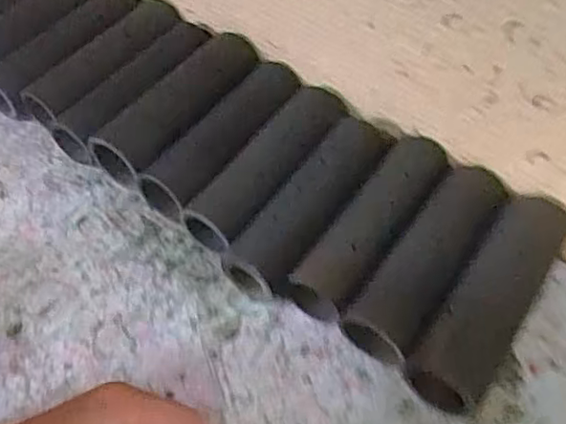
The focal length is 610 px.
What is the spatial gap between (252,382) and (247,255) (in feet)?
0.311

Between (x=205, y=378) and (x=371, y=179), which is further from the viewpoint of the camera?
(x=371, y=179)

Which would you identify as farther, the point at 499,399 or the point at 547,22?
the point at 499,399

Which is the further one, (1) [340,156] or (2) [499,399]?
(1) [340,156]

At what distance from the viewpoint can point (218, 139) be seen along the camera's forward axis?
560mm

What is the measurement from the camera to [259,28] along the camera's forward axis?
58.4 cm

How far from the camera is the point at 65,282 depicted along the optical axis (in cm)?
50.9

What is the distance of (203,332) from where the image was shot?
479mm

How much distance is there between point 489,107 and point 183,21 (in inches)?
13.43

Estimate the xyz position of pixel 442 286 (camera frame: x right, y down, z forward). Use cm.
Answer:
(11.8, 5.5, 44.8)

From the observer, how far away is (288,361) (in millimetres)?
466

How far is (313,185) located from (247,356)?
0.148m

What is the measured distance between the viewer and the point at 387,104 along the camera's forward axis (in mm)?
532

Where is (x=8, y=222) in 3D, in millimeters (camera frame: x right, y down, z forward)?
(-242, 9, 545)

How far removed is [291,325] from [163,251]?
12.9 cm

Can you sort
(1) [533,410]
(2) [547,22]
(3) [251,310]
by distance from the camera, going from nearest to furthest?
(2) [547,22] → (1) [533,410] → (3) [251,310]

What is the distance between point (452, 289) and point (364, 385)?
0.315 ft

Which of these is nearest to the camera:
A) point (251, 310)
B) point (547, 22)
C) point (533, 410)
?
point (547, 22)

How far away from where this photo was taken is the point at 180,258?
518 mm

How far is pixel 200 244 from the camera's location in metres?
0.522

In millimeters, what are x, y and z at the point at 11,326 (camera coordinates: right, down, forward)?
(-211, 89, 483)

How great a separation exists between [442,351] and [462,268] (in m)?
0.075

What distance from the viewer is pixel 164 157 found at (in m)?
0.547
